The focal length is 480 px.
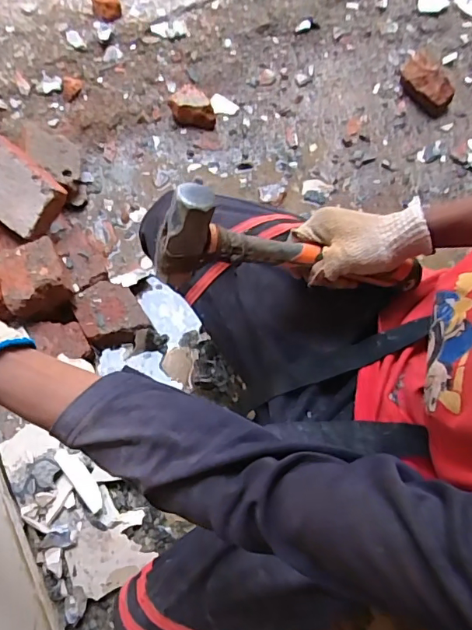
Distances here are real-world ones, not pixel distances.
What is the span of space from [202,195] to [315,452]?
25.1cm

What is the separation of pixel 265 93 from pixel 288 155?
0.162 m

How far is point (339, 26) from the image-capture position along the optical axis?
112.3cm

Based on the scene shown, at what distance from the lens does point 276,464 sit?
303 millimetres

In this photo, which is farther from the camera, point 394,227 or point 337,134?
point 337,134

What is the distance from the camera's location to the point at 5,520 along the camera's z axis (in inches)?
23.36

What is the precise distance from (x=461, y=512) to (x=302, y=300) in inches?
14.14

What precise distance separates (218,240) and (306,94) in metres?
0.716

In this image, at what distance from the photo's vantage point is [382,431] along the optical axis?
46.7 centimetres

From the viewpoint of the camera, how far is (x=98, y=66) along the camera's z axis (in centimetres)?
104.5

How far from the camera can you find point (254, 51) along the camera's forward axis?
1.091 metres

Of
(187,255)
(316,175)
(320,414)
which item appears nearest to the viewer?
(187,255)

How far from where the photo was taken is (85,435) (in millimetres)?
303

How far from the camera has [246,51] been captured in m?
1.086

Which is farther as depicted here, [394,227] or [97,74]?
[97,74]

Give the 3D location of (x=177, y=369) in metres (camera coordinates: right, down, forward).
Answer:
(-0.100, 0.094, 0.798)

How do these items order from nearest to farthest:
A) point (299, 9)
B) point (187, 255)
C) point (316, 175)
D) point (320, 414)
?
point (187, 255), point (320, 414), point (316, 175), point (299, 9)

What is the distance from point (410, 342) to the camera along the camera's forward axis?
1.622 ft

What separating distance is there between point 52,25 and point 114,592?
3.746ft

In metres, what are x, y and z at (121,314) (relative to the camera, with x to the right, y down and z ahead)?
(-0.195, 0.002, 0.798)

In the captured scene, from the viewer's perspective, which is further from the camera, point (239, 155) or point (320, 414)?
point (239, 155)

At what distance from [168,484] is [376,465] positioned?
128 mm

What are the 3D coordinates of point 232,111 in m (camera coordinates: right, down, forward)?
(-0.012, -0.410, 1.029)
